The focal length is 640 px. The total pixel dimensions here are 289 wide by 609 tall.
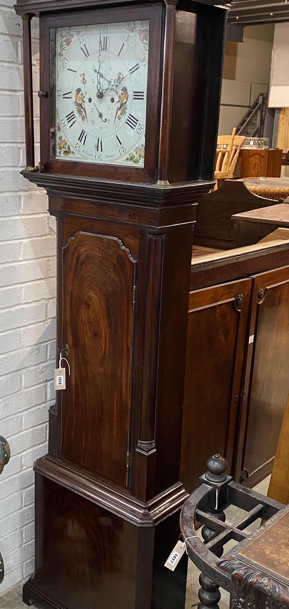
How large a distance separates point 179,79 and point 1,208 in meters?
0.65

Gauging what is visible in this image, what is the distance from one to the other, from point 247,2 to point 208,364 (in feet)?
3.93

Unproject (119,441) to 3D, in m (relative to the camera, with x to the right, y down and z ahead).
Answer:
(-0.07, 0.38, 1.75)

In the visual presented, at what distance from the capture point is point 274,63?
6800 millimetres

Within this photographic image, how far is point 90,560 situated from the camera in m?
1.86

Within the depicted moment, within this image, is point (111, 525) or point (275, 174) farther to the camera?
point (275, 174)

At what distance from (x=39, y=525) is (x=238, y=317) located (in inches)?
39.6

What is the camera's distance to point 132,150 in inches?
59.7

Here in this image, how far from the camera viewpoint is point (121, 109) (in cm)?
151

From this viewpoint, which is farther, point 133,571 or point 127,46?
point 133,571

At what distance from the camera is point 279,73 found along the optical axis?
22.7ft

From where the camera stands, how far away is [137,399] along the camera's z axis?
1.69 m

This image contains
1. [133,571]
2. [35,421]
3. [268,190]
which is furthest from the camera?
[268,190]

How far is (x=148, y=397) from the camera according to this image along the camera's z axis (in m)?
1.66

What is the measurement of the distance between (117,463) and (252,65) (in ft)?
24.0

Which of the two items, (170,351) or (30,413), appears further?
(30,413)

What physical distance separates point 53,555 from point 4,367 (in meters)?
0.62

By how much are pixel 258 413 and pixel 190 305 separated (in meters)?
0.86

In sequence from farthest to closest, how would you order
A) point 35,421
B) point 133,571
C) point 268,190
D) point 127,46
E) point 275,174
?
point 275,174, point 268,190, point 35,421, point 133,571, point 127,46

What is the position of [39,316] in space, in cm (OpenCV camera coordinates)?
(-33, 4, 200)

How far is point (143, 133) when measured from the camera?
1.48 m

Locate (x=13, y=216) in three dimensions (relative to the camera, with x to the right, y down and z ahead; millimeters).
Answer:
(-385, -256, 1855)

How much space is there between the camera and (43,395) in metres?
2.07
